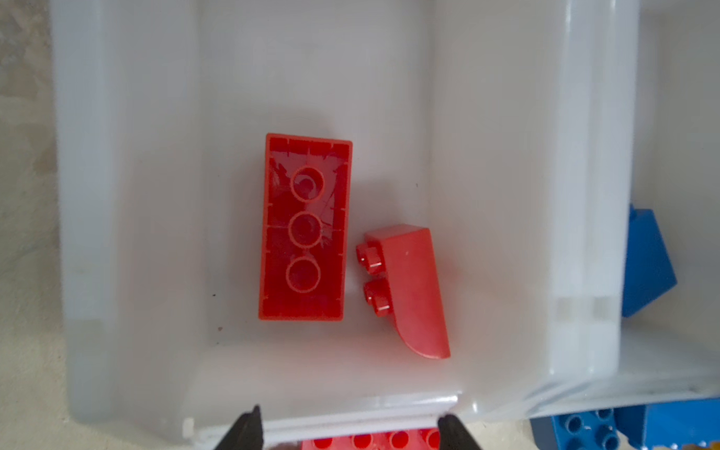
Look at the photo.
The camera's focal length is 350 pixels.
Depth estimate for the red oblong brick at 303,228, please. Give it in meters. 0.135
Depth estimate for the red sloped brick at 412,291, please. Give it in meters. 0.131
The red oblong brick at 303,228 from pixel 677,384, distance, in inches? 6.6
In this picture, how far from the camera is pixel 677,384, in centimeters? 14.9
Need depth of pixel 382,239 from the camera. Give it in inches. 5.2
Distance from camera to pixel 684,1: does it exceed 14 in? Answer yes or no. no
